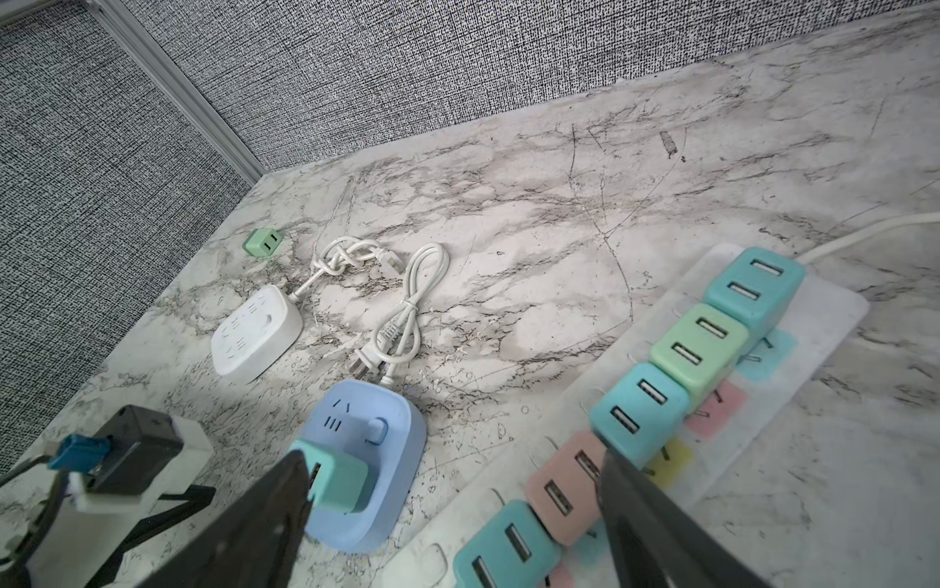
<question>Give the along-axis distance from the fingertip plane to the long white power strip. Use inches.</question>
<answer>That'd be 3.7 inches.</answer>
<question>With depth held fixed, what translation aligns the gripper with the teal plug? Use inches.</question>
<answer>Move 2.8 inches to the left and 3.7 inches down.</answer>
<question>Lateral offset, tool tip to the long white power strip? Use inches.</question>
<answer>Should be 7.8 inches to the right.</answer>
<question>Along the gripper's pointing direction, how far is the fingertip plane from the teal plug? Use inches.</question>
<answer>2.4 inches along the approach axis.</answer>
